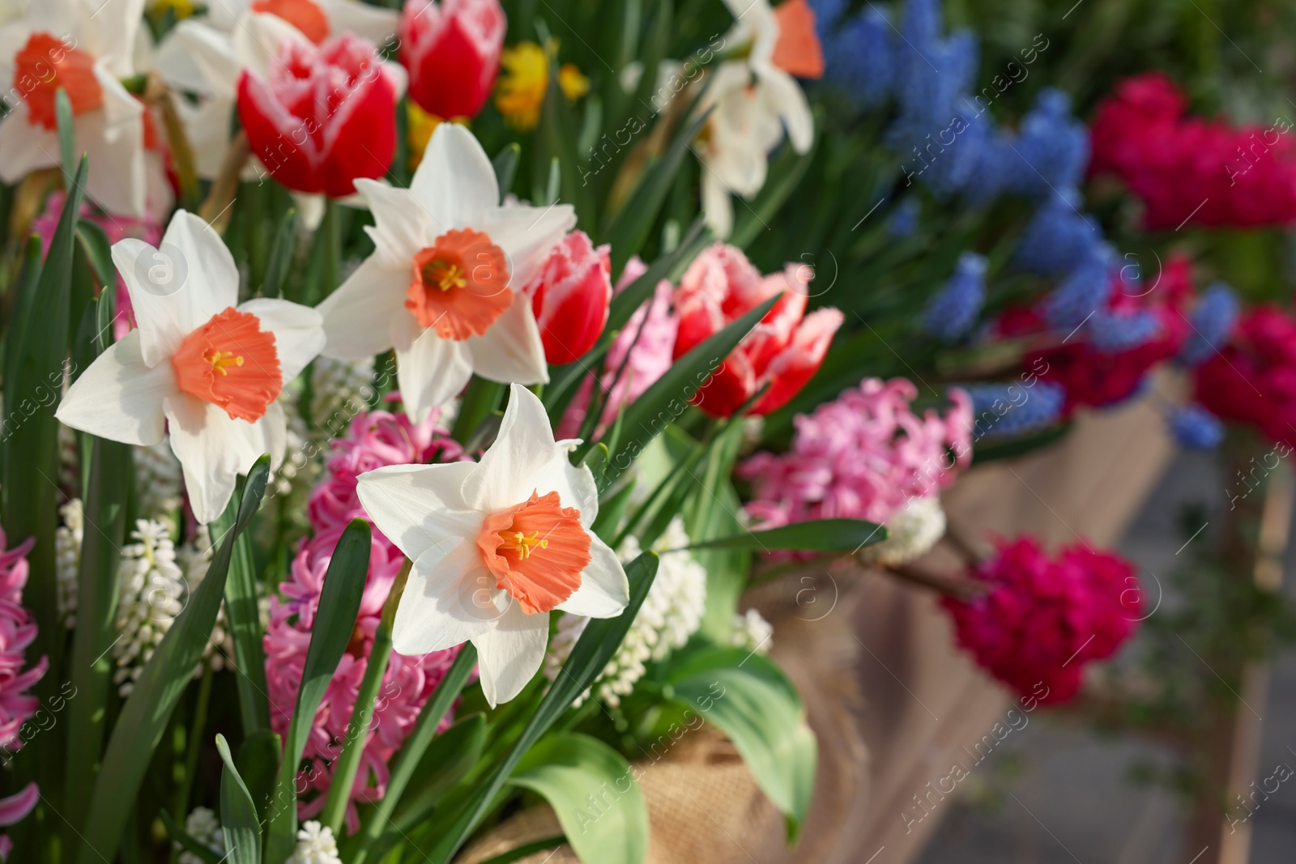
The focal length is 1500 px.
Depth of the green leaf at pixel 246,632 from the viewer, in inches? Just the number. 15.9
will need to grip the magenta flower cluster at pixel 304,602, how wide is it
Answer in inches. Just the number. 2.0
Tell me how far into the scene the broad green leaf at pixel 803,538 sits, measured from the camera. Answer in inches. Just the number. 17.2
